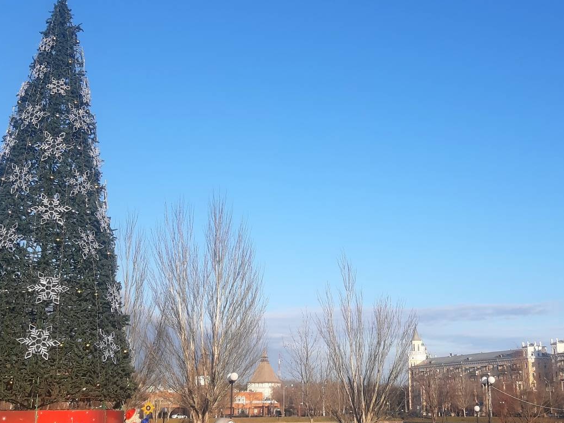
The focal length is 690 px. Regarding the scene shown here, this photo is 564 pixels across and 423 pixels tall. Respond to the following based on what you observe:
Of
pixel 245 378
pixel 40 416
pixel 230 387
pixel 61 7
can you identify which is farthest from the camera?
pixel 245 378

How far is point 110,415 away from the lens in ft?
53.9

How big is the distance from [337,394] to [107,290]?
20.9m

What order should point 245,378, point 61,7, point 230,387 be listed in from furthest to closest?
point 245,378
point 230,387
point 61,7

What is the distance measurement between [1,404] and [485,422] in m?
58.3

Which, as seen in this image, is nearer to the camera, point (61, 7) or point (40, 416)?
point (40, 416)

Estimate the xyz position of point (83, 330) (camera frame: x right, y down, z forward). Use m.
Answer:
(-4.57, 2.76, 16.26)

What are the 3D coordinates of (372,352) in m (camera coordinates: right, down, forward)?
(4.49, 6.94, 33.55)

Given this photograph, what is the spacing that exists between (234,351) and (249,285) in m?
2.90

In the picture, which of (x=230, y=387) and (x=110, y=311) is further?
(x=230, y=387)

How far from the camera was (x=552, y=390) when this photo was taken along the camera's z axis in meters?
75.6

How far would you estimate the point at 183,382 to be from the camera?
29.0 meters

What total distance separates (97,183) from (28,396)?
5343mm

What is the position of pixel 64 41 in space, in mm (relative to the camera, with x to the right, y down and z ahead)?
(-5498, -4291, 18183)

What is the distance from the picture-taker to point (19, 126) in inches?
684

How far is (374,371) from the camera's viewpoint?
33.0m

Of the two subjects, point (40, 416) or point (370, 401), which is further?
point (370, 401)

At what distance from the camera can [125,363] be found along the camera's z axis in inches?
669

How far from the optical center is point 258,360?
32.8 m

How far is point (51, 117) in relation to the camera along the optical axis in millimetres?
17307

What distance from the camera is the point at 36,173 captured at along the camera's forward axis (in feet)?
55.4

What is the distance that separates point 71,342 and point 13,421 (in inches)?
79.1

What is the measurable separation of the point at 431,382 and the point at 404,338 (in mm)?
46228
